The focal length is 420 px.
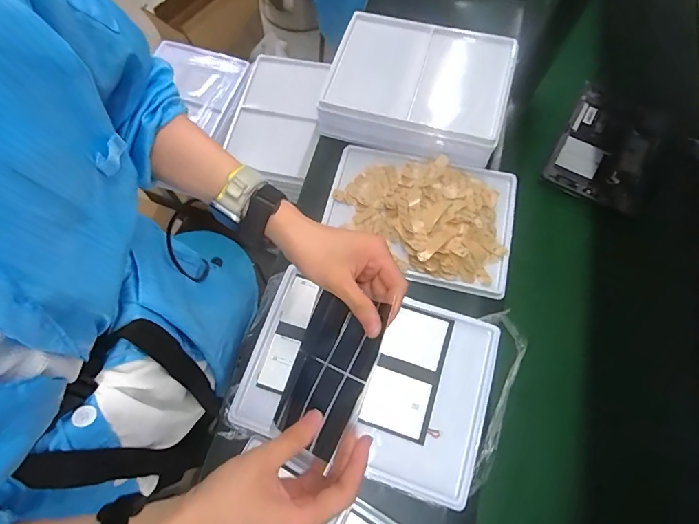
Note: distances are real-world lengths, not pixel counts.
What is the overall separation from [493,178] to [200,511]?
27.23 inches

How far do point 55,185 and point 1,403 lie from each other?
127 mm

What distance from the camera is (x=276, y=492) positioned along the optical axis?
0.32m

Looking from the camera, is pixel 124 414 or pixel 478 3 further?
pixel 478 3

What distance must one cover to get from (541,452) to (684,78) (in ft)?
3.89

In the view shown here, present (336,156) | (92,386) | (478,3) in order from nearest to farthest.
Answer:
(92,386)
(336,156)
(478,3)

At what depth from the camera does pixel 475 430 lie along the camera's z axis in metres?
0.57

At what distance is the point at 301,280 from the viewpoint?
643 millimetres

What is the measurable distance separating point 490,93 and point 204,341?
695mm

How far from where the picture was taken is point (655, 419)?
64.3cm

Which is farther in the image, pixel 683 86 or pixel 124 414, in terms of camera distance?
pixel 683 86

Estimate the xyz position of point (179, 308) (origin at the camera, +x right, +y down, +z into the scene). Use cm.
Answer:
(-19.2, 5.2, 46.2)

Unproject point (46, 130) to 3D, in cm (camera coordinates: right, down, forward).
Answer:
(-17.5, -7.6, 23.2)

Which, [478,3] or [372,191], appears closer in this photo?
[372,191]

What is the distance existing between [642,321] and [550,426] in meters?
0.21

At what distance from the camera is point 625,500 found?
649 mm

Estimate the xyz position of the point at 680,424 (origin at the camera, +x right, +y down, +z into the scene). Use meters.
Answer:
(0.463, 0.229, 0.623)

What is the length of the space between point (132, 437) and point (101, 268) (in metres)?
0.23

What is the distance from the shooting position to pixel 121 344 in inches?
15.27

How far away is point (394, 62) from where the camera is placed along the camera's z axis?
86.6 centimetres

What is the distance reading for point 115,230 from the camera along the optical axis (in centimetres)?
30.7

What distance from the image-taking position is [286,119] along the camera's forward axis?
96.0cm

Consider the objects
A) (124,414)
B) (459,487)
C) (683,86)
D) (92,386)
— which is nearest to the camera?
(92,386)
